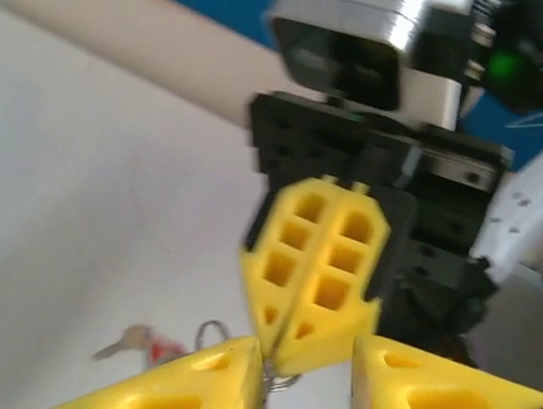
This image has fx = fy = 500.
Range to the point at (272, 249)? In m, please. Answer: 0.166 metres.
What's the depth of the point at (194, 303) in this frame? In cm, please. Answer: 49.0 centimetres.
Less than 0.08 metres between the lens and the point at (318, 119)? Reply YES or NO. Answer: NO.
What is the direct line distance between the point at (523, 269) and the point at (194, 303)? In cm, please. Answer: 55.3 centimetres.
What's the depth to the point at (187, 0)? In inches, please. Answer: 28.8 inches.
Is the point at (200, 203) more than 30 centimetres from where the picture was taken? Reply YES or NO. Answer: YES.
